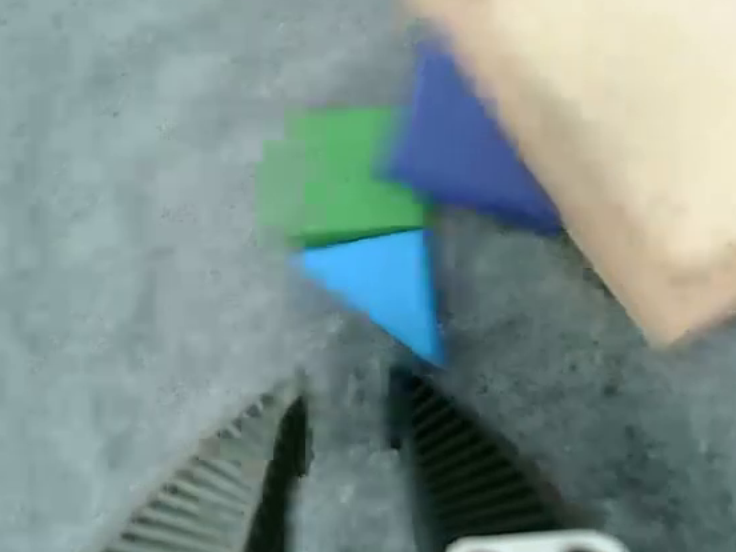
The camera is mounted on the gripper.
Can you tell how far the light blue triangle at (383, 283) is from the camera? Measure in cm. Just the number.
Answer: 13.8
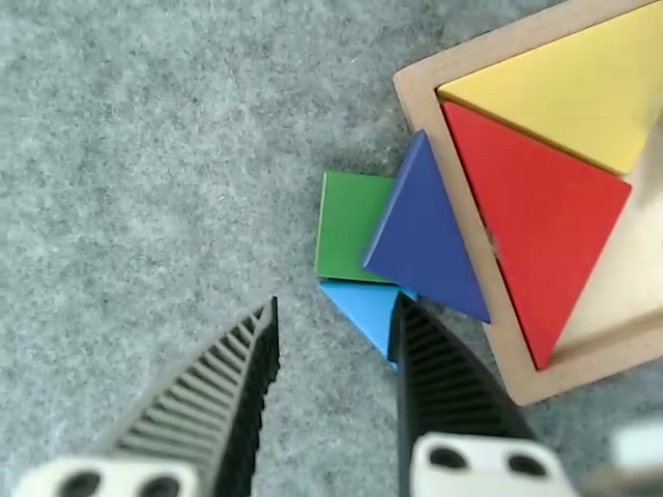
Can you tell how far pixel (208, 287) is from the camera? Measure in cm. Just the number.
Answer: 17.0
